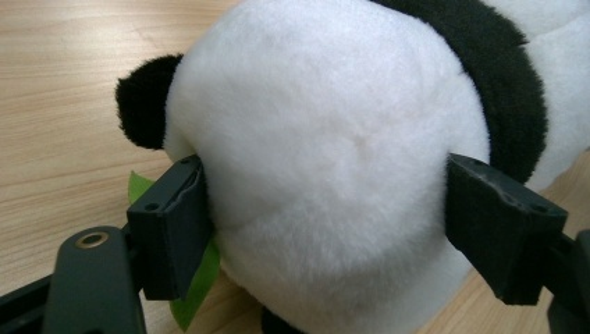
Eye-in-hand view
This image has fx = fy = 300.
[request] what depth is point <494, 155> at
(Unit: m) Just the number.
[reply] 0.113
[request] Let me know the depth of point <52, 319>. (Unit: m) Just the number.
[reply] 0.045
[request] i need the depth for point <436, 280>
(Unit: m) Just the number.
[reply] 0.104
